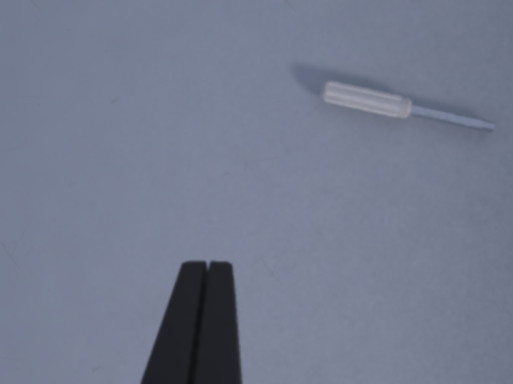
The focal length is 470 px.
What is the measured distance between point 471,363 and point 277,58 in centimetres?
31.2

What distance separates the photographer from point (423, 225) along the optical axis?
1.304 feet

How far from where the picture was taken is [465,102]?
1.306 ft

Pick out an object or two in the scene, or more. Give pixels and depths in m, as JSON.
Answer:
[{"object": "screwdriver", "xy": [393, 106], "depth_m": 0.389}]

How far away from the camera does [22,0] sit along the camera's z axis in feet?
1.53

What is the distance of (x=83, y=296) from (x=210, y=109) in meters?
0.21

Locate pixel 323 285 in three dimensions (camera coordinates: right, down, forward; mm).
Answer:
(58, 82, 408)

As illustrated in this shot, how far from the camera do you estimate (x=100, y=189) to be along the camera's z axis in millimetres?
444

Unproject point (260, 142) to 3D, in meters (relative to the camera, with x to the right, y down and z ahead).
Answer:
(0.004, -0.045, 0.424)

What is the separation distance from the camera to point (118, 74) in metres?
0.45

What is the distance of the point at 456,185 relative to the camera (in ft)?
1.30

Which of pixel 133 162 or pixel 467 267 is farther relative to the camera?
pixel 133 162

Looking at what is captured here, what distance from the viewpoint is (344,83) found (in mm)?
405

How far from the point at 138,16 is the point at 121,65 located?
0.05 m

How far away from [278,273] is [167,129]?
16.6 centimetres

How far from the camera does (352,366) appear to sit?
0.40m
